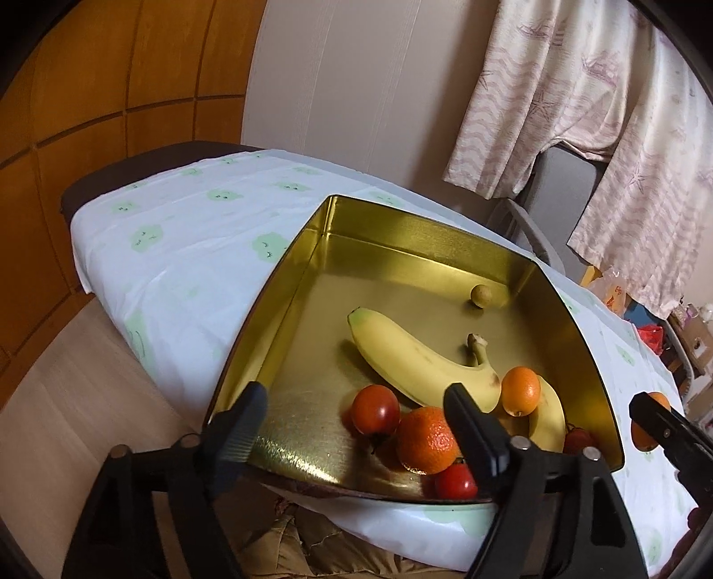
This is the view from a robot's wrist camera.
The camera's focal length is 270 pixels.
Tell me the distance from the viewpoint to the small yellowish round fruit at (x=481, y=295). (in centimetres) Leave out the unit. 27.0
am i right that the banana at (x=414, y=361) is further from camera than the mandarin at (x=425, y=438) Yep.
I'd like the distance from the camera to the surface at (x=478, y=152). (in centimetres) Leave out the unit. 87.4
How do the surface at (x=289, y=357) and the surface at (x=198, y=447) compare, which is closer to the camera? surface at (x=198, y=447)
